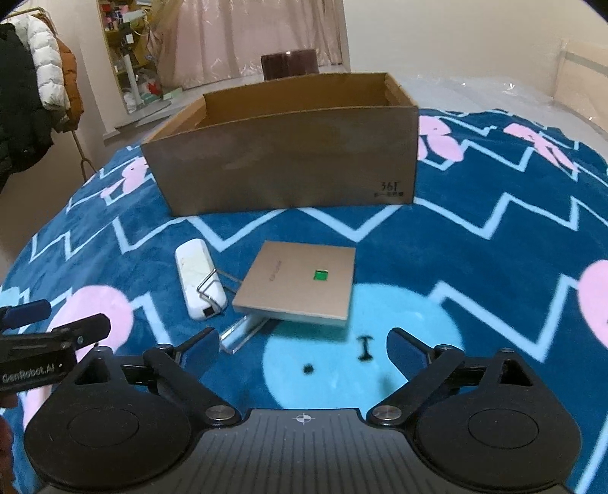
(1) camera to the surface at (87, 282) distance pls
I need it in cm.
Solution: approx. 29.6 cm
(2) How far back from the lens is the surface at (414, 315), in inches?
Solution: approx. 8.6 in
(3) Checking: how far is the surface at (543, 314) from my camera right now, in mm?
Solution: approx. 188 mm
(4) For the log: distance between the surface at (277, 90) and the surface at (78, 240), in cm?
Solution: approx. 43.6 cm
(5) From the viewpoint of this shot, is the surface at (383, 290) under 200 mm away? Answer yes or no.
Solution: no
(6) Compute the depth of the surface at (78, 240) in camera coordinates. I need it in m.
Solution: approx. 0.382 m
